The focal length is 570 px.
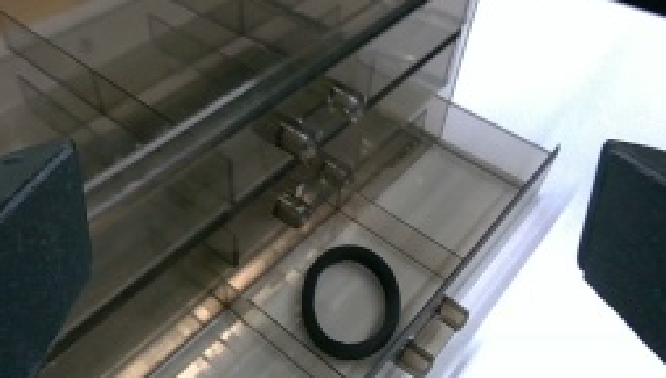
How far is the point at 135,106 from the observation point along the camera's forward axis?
178 mm

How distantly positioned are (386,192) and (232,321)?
0.099 meters

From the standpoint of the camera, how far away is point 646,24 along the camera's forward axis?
42.0cm

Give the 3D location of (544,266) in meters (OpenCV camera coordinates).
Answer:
(0.092, 0.034, 0.255)

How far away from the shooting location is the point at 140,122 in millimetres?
175

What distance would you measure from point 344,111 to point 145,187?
3.02 inches

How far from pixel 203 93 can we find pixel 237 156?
3.3 centimetres

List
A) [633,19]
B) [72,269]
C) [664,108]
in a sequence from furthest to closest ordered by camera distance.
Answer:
[633,19], [664,108], [72,269]

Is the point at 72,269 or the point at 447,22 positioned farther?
the point at 447,22

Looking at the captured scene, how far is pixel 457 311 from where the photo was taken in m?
0.213

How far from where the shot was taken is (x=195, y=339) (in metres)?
0.209

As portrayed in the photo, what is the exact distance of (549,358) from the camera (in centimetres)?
22.3

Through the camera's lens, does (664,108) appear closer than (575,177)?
No

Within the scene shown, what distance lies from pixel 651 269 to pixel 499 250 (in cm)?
17.9

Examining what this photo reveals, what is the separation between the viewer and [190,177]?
0.150 m

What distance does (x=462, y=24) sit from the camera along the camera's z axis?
255mm

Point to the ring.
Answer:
(350, 300)

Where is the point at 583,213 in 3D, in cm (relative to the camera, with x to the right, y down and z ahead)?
(11.9, 1.2, 28.0)
